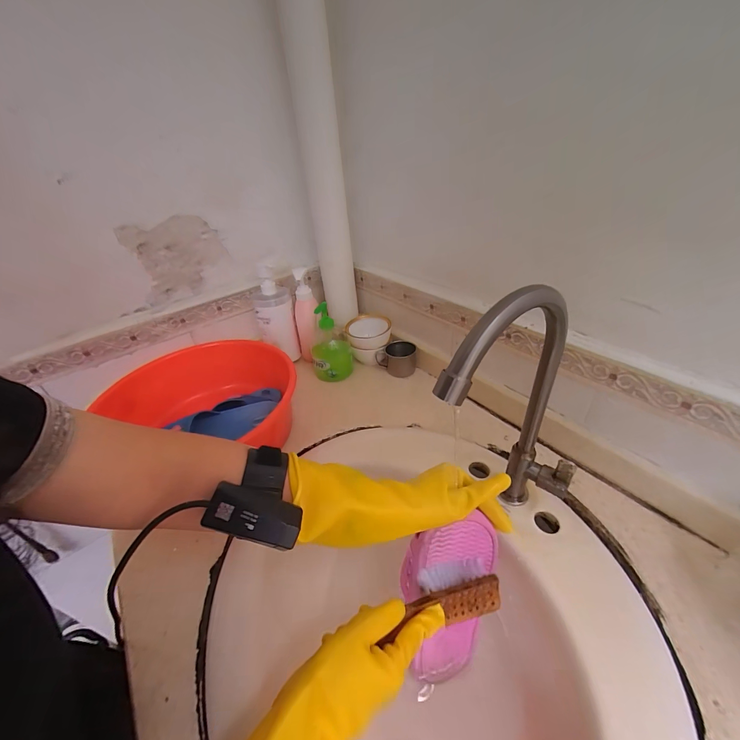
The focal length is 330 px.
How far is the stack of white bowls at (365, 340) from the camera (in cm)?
74.0
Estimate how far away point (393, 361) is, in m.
0.69
